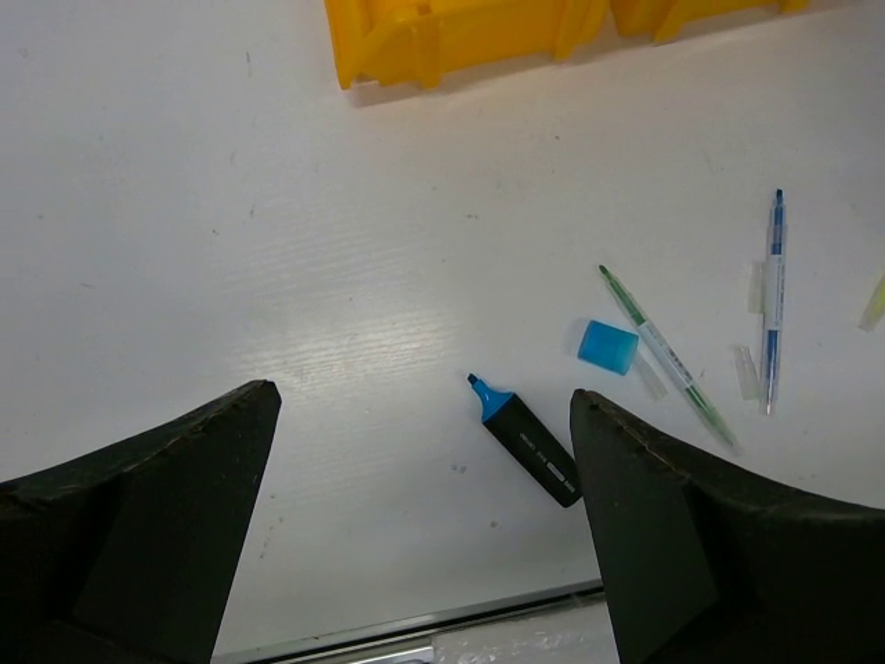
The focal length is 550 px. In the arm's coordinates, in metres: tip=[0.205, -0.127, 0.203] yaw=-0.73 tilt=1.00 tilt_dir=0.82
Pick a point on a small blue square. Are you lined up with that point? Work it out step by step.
Small blue square: at (609, 346)
Spot straight below the gripper: (427, 400)
Offset right in the picture ≈ 0.112 m
Offset up in the picture ≈ 0.033 m
Picture right, in the arm's axes = (cos(yaw), sin(yaw)) = (cos(-0.73), sin(-0.73)) = (0.745, -0.667)
Picture up, in the arm's axes = (-sin(yaw), cos(yaw)) = (0.667, 0.745)
Move = offset right · picture right + offset up · picture up = 0.112 · (0.745, -0.667) + 0.033 · (0.667, 0.745) = (0.105, -0.050) m
New position = tip + move = (0.205, -0.127) + (0.105, -0.050) = (0.310, -0.177) m
Distance to move = √(0.105² + (-0.050)²) = 0.116 m
Lined up (within 0.02 m)? 0.116 ≥ 0.02, so no
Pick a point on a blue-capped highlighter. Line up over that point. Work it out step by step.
Blue-capped highlighter: at (526, 439)
Spot straight below the gripper: (427, 400)
Offset right in the picture ≈ 0.059 m
Offset up in the picture ≈ -0.024 m
Picture right, in the arm's axes = (cos(yaw), sin(yaw)) = (cos(-0.73), sin(-0.73)) = (0.745, -0.667)
Picture up, in the arm's axes = (-sin(yaw), cos(yaw)) = (0.667, 0.745)
Move = offset right · picture right + offset up · picture up = 0.059 · (0.745, -0.667) + (-0.024) · (0.667, 0.745) = (0.028, -0.057) m
New position = tip + move = (0.205, -0.127) + (0.028, -0.057) = (0.233, -0.184) m
Distance to move = √(0.028² + (-0.057)²) = 0.064 m
Lined up before the move (within 0.02 m)? 0.064 ≥ 0.02, so no
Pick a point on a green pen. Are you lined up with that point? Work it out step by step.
Green pen: at (668, 356)
Spot straight below the gripper: (427, 400)
Offset right in the picture ≈ 0.150 m
Offset up in the picture ≈ 0.027 m
Picture right, in the arm's axes = (cos(yaw), sin(yaw)) = (cos(-0.73), sin(-0.73)) = (0.745, -0.667)
Picture up, in the arm's axes = (-sin(yaw), cos(yaw)) = (0.667, 0.745)
Move = offset right · picture right + offset up · picture up = 0.150 · (0.745, -0.667) + 0.027 · (0.667, 0.745) = (0.130, -0.080) m
New position = tip + move = (0.205, -0.127) + (0.130, -0.080) = (0.335, -0.207) m
Distance to move = √(0.130² + (-0.080)²) = 0.153 m
Lined up (within 0.02 m)? 0.153 ≥ 0.02, so no
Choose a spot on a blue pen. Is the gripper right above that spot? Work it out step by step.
Blue pen: at (773, 298)
Spot straight below the gripper: (427, 400)
Offset right in the picture ≈ 0.221 m
Offset up in the picture ≈ 0.065 m
Picture right, in the arm's axes = (cos(yaw), sin(yaw)) = (cos(-0.73), sin(-0.73)) = (0.745, -0.667)
Picture up, in the arm's axes = (-sin(yaw), cos(yaw)) = (0.667, 0.745)
Move = offset right · picture right + offset up · picture up = 0.221 · (0.745, -0.667) + 0.065 · (0.667, 0.745) = (0.208, -0.099) m
New position = tip + move = (0.205, -0.127) + (0.208, -0.099) = (0.413, -0.226) m
Distance to move = √(0.208² + (-0.099)²) = 0.230 m
Lined up (within 0.02 m)? 0.230 ≥ 0.02, so no
